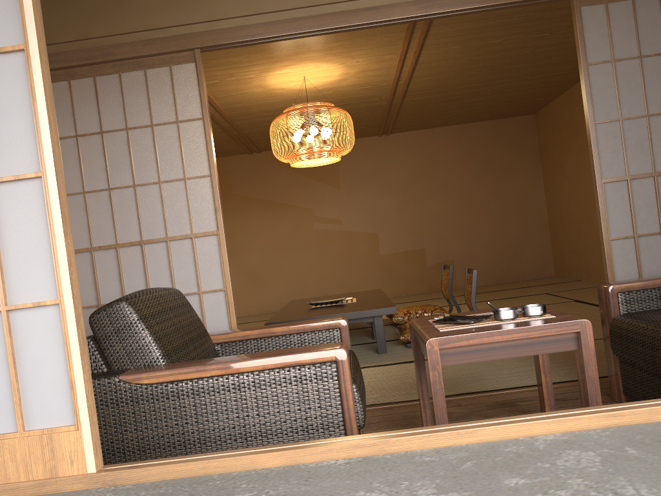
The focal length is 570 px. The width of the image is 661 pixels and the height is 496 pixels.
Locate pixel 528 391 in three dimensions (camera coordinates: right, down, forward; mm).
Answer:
(992, 663, 2869)

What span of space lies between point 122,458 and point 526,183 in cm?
805

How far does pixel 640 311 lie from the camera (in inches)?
94.8

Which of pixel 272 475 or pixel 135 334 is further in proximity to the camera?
pixel 135 334

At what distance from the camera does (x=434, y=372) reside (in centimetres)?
187

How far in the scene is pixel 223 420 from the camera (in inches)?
69.6

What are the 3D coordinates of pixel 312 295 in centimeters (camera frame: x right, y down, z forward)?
(-28, 56, 888)

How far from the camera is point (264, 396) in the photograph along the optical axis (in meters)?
1.76

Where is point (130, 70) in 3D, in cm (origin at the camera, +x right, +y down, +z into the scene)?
(-103, -97, 294)

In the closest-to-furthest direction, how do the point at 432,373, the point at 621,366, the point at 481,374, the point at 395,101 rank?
the point at 432,373, the point at 621,366, the point at 481,374, the point at 395,101

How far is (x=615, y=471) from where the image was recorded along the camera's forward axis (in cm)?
101

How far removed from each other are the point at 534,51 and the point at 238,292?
17.7 feet

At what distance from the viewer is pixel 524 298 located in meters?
6.66

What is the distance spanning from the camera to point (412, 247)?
8.81 m

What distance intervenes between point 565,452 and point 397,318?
439 cm

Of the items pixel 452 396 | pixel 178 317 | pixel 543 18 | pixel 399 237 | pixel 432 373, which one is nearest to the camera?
pixel 432 373

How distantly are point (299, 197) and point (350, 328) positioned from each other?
3377 mm

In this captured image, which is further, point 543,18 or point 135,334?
point 543,18

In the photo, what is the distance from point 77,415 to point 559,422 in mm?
1063

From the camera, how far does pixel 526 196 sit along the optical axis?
8740 millimetres

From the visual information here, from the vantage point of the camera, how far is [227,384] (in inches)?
69.5

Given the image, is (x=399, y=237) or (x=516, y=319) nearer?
(x=516, y=319)

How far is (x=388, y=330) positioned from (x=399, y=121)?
3597 millimetres
